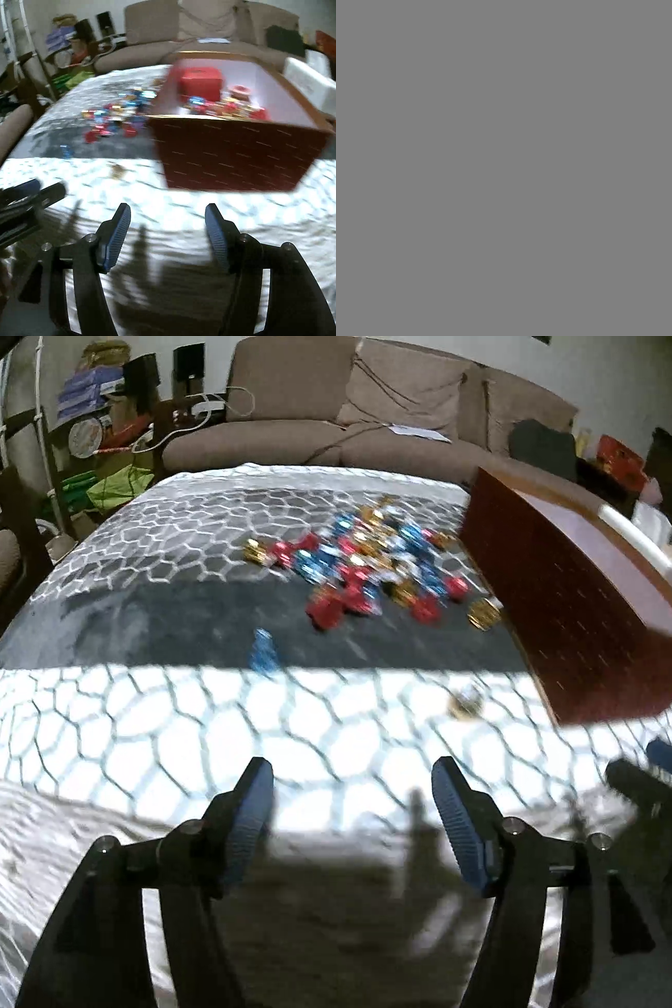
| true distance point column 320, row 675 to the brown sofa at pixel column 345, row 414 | 138 cm |
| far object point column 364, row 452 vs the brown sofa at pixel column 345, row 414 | the brown sofa at pixel column 345, row 414 |
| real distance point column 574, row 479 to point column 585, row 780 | 170 cm |
